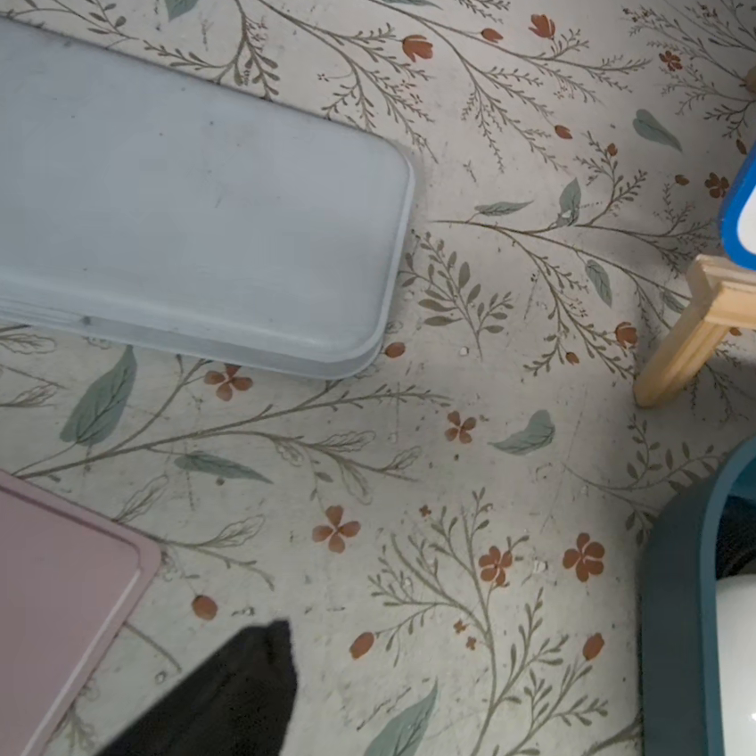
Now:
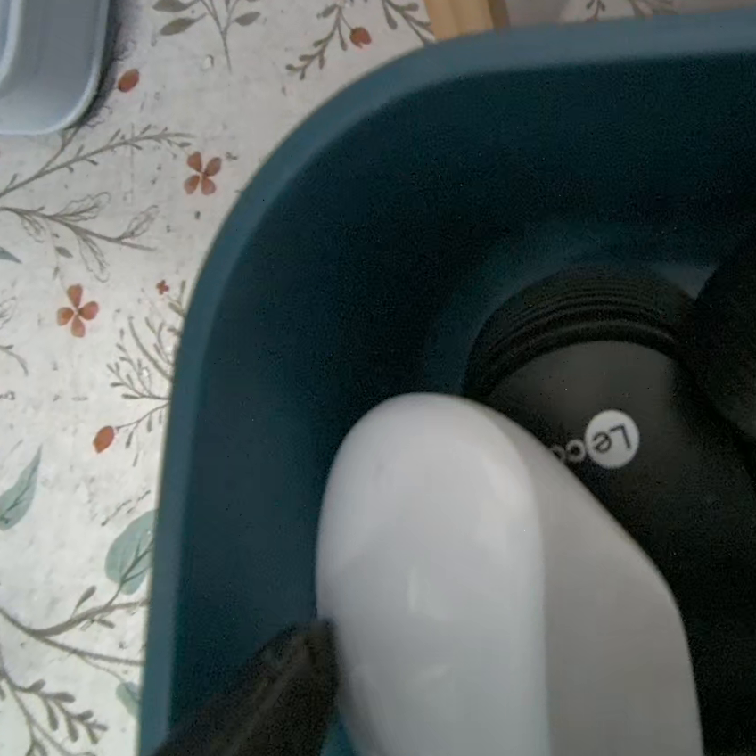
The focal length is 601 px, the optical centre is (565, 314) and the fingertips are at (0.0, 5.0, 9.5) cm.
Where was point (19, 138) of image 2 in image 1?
[280, 375]
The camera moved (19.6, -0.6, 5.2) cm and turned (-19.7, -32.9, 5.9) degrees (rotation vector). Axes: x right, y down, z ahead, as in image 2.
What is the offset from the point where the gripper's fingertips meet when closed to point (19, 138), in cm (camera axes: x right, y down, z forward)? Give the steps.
Match in image 1: (280, 375)
Lens distortion: small
Without the rotation = (280, 375) rotated by (19.7, 32.9, -5.9) degrees = (642, 173)
Shift in x = 642 - 19 = 623 px
Pixels from centre = 642 - 565 = 77 px
Depth = (focal length * move right - pixels from centre * move ahead) / shift = (601 * 19.6 - 77 * 5.2) / 623 = (11779.6 - 400.4) / 623 = 11379.2 / 623 = 18.3 cm
Right of the camera ~ -16.7 cm
Down from the camera ~ -5.0 cm
Offset = (right, down, depth) - fingertips = (-16.7, -5.0, 18.3) - (0.0, 5.0, 9.5) = (-16.7, -10.0, 8.8) cm
Between the fingers? no
